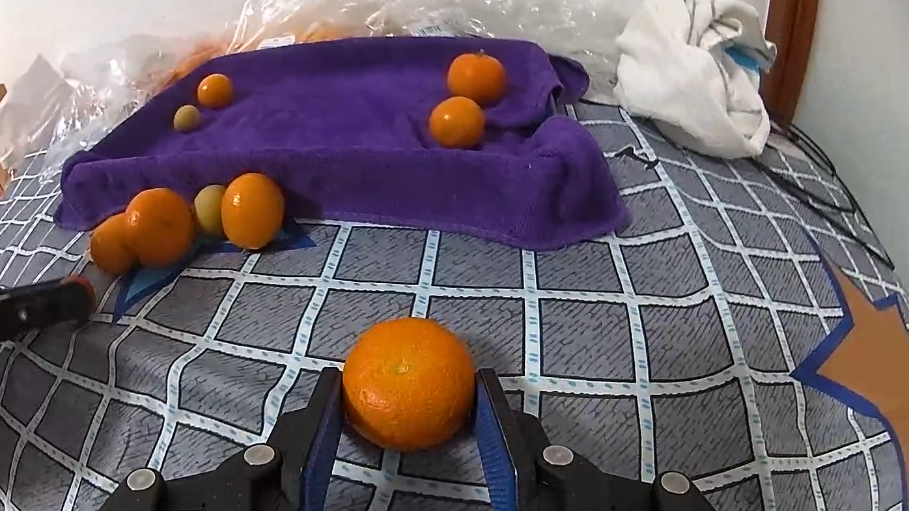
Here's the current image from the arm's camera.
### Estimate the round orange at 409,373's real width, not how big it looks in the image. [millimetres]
about 36 millimetres

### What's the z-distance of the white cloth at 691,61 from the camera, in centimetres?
about 19.1 centimetres

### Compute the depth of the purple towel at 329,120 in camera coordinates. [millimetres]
about 268 millimetres

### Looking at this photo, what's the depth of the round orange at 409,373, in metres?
about 0.103 metres

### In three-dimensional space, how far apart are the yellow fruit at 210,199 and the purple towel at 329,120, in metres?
about 0.118 metres

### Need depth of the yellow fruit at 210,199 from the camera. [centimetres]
about 18.6 centimetres

